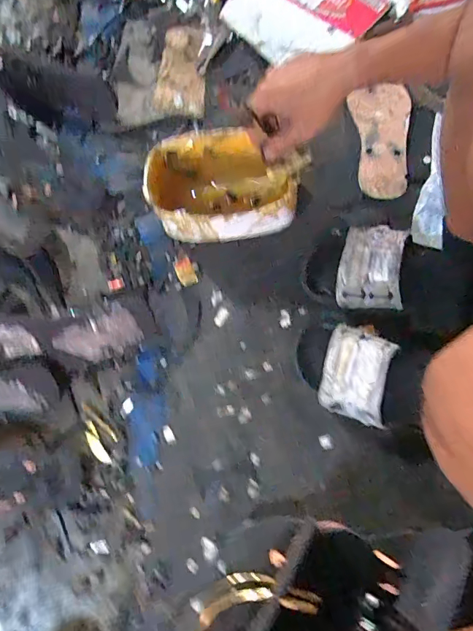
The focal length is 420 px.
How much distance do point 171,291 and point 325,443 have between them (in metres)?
0.297

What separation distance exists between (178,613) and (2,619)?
0.733 feet

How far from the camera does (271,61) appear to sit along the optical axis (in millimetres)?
671

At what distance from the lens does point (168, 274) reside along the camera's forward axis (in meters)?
0.617

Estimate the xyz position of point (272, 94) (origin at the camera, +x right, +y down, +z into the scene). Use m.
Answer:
(0.037, -0.226, 0.428)

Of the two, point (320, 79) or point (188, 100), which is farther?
point (188, 100)

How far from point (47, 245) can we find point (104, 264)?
0.086 metres

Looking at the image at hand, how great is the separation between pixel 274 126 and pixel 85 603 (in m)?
0.622

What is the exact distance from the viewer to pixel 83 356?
0.594 m

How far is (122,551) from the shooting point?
0.558 m

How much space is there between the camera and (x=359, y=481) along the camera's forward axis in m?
0.536

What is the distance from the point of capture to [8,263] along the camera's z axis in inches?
24.69

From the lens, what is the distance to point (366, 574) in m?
0.480

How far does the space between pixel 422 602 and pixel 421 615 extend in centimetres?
1.2

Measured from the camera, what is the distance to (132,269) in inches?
25.02

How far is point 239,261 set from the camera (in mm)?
614

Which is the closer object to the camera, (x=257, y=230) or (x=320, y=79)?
(x=320, y=79)

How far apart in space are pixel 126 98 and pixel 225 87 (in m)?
0.161

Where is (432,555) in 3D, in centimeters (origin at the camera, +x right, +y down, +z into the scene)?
(22.4, 27.3, 47.3)

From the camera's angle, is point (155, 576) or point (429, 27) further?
point (155, 576)

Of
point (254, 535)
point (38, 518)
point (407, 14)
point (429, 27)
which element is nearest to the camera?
point (429, 27)

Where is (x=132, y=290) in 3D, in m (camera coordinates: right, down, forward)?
(-0.152, -0.037, 0.625)

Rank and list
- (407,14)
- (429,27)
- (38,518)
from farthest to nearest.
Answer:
(407,14) > (38,518) > (429,27)
